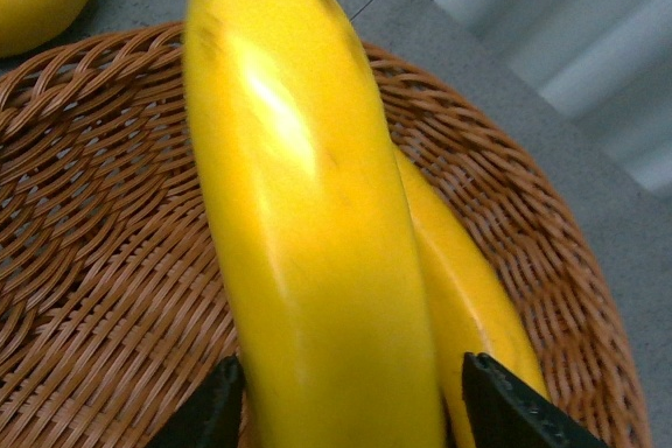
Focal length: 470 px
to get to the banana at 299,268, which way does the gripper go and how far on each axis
The TCP reaches the banana at 299,268 after a tool-frame translation of 0.3 inches to the left, 1.1 inches up and 0.2 inches back.
